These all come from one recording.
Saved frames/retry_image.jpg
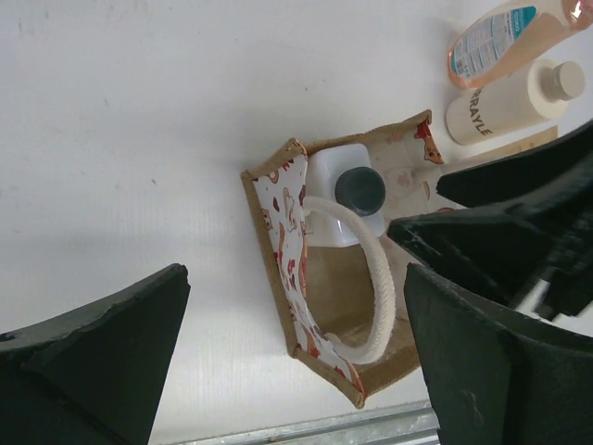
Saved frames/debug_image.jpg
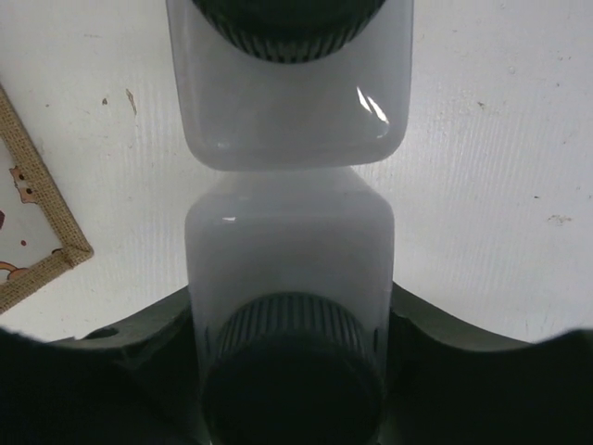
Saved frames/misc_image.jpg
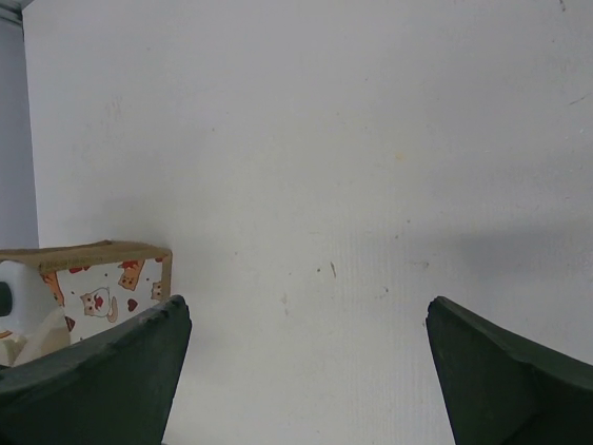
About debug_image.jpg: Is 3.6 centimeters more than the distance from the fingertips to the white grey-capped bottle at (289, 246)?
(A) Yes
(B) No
B
